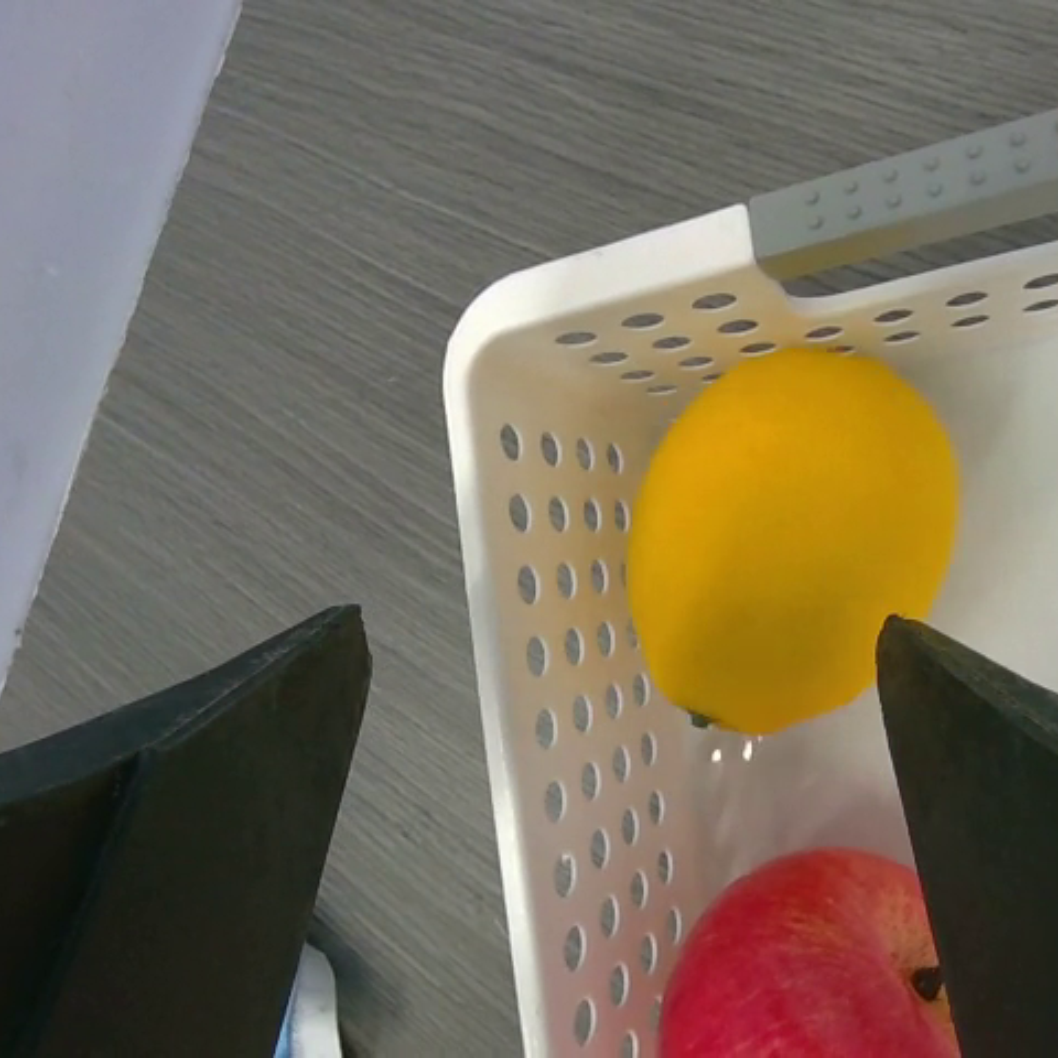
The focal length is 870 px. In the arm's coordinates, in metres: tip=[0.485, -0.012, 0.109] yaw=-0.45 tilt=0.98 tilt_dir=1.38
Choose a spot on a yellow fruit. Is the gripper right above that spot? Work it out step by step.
Yellow fruit: at (801, 494)
Where the gripper would land: (680, 621)
Error right in the image: about 0.025 m
Error up in the image: about 0.026 m
Image right, in the arm's axes = (cos(yaw), sin(yaw)) = (cos(-0.45), sin(-0.45)) = (0.900, -0.435)
Image up, in the arm's axes = (-sin(yaw), cos(yaw)) = (0.435, 0.900)
Move = error right * image right + error up * image up = 0.025 * (0.900, -0.435) + 0.026 * (0.435, 0.900) = (0.034, 0.013) m
New position = tip + move = (0.485, -0.012) + (0.034, 0.013) = (0.519, 0.001) m
Distance to move = sqrt(0.034^2 + 0.013^2) = 0.036 m
Lined up (within 0.02 m)? 0.036 >= 0.02, so no
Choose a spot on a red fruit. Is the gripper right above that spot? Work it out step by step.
Red fruit: at (812, 959)
Where the gripper would land: (680, 621)
Error right in the image: about 0.029 m
Error up in the image: about -0.063 m
Image right, in the arm's axes = (cos(yaw), sin(yaw)) = (cos(-0.45), sin(-0.45)) = (0.900, -0.435)
Image up, in the arm's axes = (-sin(yaw), cos(yaw)) = (0.435, 0.900)
Move = error right * image right + error up * image up = 0.029 * (0.900, -0.435) + (-0.063) * (0.435, 0.900) = (-0.001, -0.069) m
New position = tip + move = (0.485, -0.012) + (-0.001, -0.069) = (0.484, -0.081) m
Distance to move = sqrt((-0.001)^2 + (-0.069)^2) = 0.069 m
Lined up (within 0.02 m)? 0.069 >= 0.02, so no
